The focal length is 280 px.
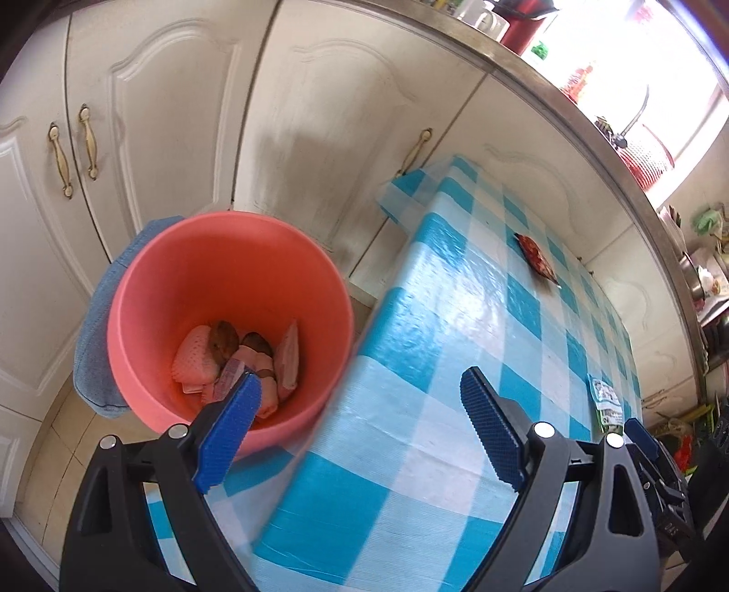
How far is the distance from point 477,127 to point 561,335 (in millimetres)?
360

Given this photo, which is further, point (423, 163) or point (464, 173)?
point (423, 163)

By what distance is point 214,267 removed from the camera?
0.963 feet

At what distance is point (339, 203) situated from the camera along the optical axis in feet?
2.021

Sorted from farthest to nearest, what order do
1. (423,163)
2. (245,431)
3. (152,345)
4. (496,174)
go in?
(423,163) → (496,174) → (152,345) → (245,431)

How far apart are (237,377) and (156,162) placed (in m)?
0.423

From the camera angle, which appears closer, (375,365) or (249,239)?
(375,365)

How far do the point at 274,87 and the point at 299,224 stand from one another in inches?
14.31

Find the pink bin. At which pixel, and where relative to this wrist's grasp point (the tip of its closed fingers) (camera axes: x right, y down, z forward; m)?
(228, 283), offset (-0.168, -0.054, 0.197)

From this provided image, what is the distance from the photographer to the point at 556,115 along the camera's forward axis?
0.296 metres

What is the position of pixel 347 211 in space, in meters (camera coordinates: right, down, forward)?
(-0.029, -0.199, 0.624)

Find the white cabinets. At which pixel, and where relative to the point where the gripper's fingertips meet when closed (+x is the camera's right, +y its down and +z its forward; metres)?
(173, 114), offset (-0.331, -0.360, 0.200)

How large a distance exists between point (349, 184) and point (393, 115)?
7.29 inches

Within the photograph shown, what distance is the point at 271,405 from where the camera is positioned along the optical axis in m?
0.324

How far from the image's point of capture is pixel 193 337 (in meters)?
0.339

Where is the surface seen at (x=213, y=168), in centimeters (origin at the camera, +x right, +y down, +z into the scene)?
(-35.7, -31.5, 56.1)

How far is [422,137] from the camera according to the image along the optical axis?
0.433 metres

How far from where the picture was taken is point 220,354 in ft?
1.132

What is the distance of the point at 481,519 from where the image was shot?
0.373ft
